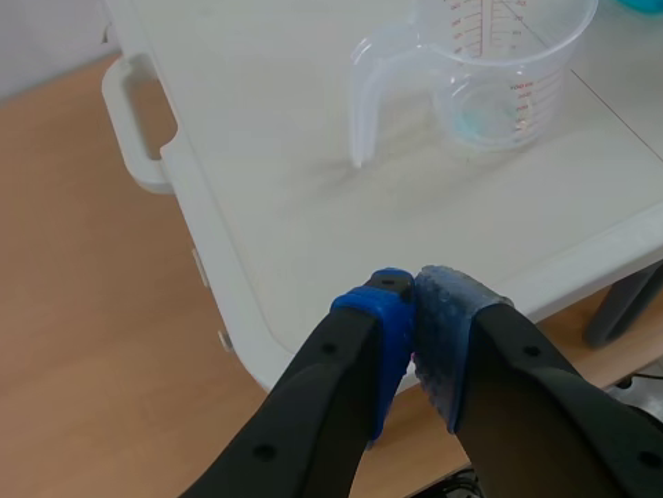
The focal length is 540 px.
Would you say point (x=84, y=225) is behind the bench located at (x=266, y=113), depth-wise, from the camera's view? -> yes
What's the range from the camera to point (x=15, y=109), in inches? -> 31.3
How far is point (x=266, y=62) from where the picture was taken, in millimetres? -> 413
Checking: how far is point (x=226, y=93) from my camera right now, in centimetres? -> 40.2
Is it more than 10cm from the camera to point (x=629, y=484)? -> no
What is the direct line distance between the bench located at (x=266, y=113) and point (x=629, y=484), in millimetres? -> 358
